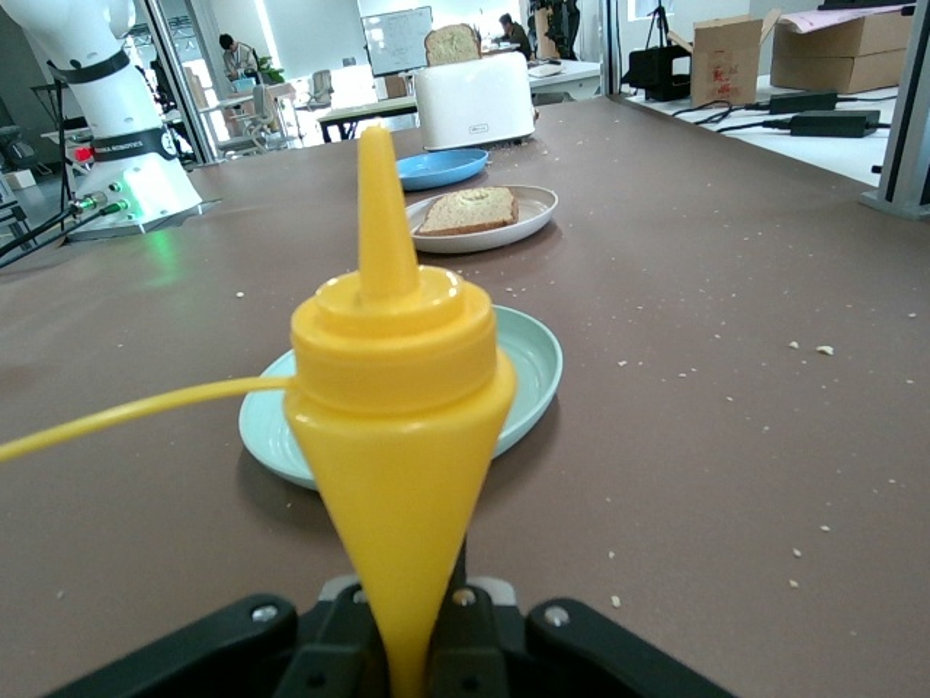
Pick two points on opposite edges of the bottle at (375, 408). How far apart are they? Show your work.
Real size ≈ 3.9 cm
Edges: (292, 384), (494, 444)
Size in the image = √((494 − 292)² + (444 − 384)²) = 211 px
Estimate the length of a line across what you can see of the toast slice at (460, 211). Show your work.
Real size ≈ 11.2 cm
Edges: (425, 216), (518, 205)
Size in the image = √((518 − 425)² + (216 − 205)²) = 94 px
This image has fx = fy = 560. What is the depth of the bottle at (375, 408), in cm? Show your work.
Depth = focal length × real size / size in the image = 560 × 3.9 / 211 = 10.4 cm
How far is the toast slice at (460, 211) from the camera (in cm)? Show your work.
Depth = focal length × real size / size in the image = 560 × 11.2 / 94 = 66.7 cm
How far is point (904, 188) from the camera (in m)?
0.51
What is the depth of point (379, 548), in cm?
10.5
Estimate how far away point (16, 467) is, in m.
0.37
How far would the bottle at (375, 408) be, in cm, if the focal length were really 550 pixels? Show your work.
Depth = focal length × real size / size in the image = 550 × 3.9 / 211 = 10.2 cm
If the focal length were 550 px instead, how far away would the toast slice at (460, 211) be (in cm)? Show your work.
Depth = focal length × real size / size in the image = 550 × 11.2 / 94 = 65.5 cm
